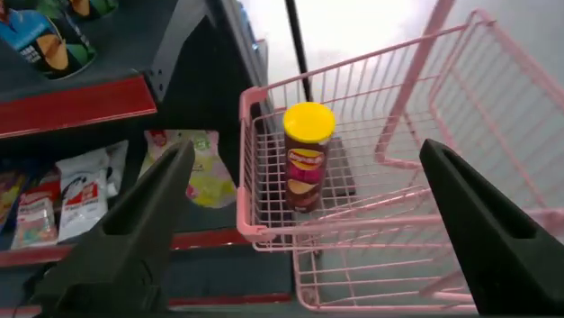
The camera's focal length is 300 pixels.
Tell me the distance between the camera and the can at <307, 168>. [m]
0.428 m
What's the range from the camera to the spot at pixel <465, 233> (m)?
0.091 m
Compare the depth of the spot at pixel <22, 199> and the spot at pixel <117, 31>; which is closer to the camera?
The spot at pixel <117, 31>
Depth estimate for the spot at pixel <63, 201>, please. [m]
0.754 m
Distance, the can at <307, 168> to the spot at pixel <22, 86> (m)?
0.367 m
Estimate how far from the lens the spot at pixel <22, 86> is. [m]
0.350 m
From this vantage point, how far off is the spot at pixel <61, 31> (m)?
0.314 m
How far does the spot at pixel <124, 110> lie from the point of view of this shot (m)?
0.340 m
